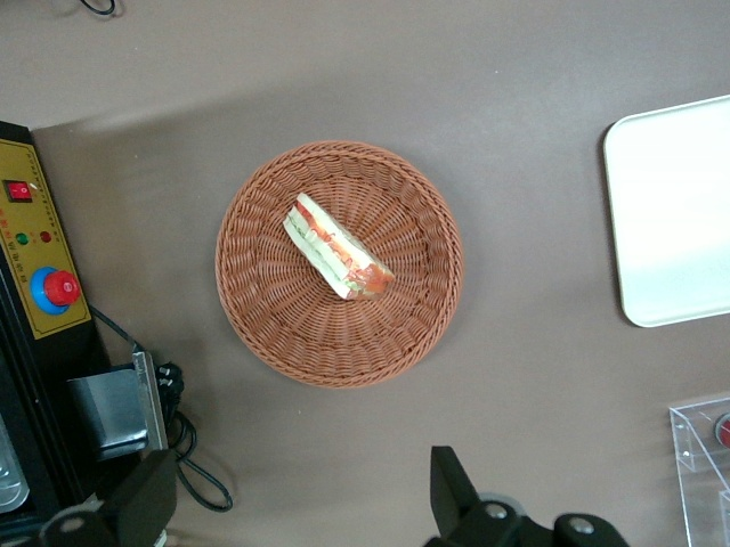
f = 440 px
**Question:** Check whether the distance from the camera to the spot at (413, 462) is below 1400 mm. Reply YES or NO.
**Answer:** YES

**Question:** From the camera, how far is the basket at (262, 308)?
**Answer:** 572 mm

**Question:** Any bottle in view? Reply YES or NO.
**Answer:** NO

